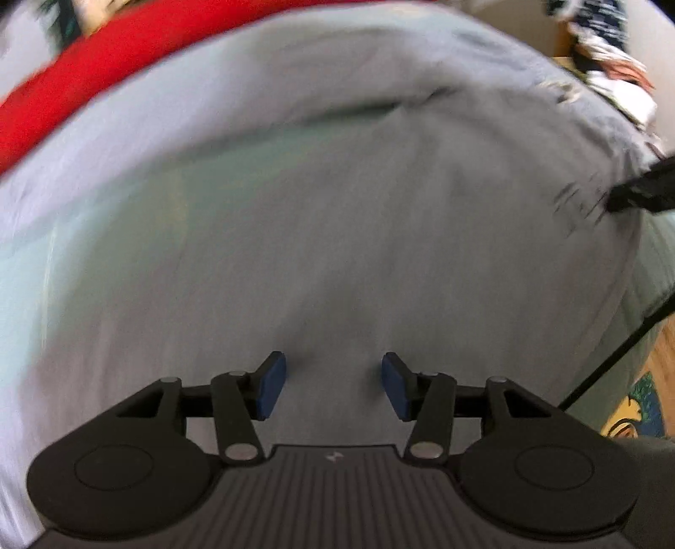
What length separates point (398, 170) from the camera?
0.677ft

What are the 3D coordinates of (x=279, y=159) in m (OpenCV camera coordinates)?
(-0.042, -0.091, 0.215)

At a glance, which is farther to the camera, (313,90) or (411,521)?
(313,90)

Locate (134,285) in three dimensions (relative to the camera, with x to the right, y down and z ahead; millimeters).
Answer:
(-128, 1, 170)

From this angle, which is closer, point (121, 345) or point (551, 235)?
point (121, 345)

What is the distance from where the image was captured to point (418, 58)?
0.307 metres

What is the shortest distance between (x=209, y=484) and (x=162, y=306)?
138 millimetres

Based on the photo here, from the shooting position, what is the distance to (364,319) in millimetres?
162

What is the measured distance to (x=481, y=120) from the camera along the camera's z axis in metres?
0.246

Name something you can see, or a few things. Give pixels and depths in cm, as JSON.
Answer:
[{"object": "soft grey garment", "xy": [337, 232], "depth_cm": 18.2}]

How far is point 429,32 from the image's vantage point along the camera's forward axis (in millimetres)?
372

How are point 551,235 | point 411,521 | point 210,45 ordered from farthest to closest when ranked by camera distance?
1. point 210,45
2. point 551,235
3. point 411,521

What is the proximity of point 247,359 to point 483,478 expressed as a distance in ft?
0.408

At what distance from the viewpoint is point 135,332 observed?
155 millimetres

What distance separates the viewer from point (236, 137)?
23.1 cm

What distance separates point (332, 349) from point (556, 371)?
14.1 cm

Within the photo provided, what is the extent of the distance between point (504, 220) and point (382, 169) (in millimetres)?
92

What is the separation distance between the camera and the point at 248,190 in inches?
7.91
